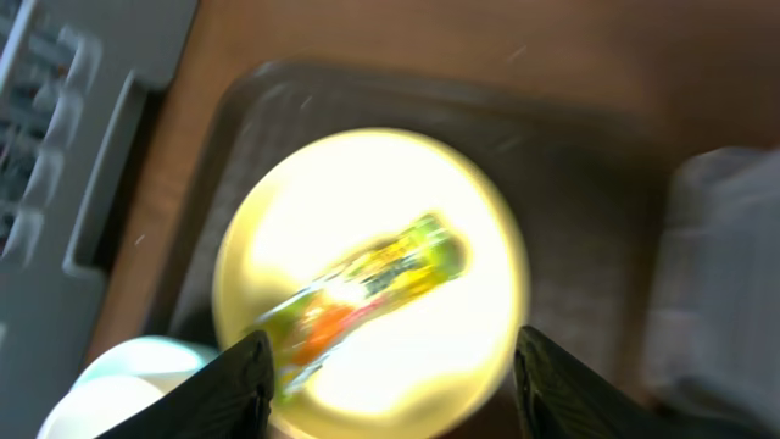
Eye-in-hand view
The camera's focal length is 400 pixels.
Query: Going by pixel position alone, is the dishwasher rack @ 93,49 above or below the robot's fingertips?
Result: above
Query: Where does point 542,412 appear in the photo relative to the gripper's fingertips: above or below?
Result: below
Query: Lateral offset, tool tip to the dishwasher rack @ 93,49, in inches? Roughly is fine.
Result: 8 inches to the left
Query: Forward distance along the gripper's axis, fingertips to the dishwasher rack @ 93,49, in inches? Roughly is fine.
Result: 8 inches
